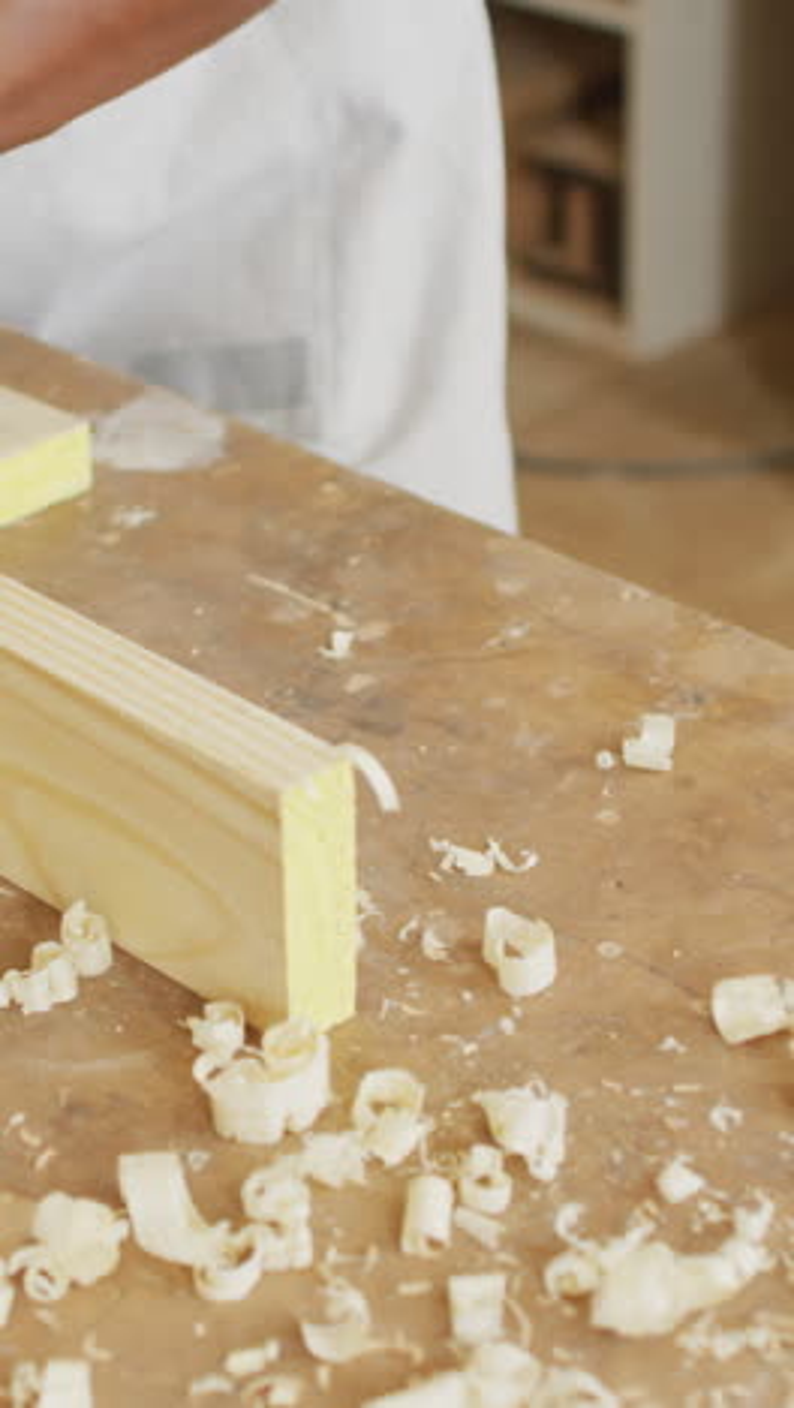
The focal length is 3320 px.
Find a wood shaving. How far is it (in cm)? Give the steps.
Position in the image: (479, 858)
Endpoints: (431, 849), (533, 864)
Span in pixels = √((533 - 431)² + (864 - 849)²) = 103 px
Physical span ≈ 4.4 cm
Distance from the camera = focal length × physical span / span in pixels = 3320 × 4.4 / 103 = 141.8 cm
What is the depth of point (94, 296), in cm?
181.2
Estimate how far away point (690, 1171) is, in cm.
131.0
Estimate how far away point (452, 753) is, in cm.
145.9
